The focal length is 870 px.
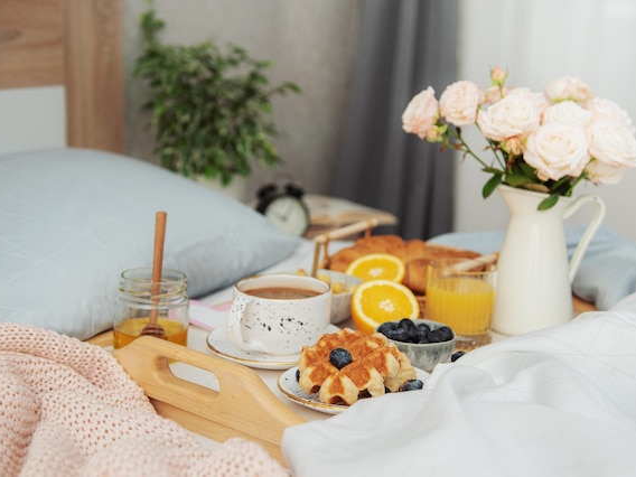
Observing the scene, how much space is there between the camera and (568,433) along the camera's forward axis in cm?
71

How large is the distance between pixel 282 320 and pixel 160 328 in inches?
6.6

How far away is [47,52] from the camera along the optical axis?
6.91 feet

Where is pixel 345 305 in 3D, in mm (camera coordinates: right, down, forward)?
(39, 95, 1243)

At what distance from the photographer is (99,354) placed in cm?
95

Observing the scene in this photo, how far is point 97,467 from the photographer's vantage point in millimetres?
697

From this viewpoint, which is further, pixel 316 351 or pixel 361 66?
pixel 361 66

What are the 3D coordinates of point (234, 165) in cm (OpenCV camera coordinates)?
(-24, -21, 253)

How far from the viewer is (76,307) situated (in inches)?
46.4

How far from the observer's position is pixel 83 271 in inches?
48.0

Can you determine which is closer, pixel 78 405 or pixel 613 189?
pixel 78 405

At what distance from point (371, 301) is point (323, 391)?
324mm

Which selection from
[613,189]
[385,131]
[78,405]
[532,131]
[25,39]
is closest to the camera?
[78,405]

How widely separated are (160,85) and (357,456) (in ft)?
6.43

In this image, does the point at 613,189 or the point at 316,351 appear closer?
the point at 316,351

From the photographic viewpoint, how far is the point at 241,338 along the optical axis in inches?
40.1

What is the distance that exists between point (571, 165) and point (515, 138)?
0.28ft

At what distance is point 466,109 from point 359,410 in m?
0.55

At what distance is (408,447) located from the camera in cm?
69

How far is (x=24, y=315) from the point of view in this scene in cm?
113

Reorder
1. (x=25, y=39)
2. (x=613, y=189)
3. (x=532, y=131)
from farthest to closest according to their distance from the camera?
1. (x=613, y=189)
2. (x=25, y=39)
3. (x=532, y=131)

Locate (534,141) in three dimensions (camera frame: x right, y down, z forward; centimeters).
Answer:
(28, -12, 111)

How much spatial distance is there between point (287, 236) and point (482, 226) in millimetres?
1343
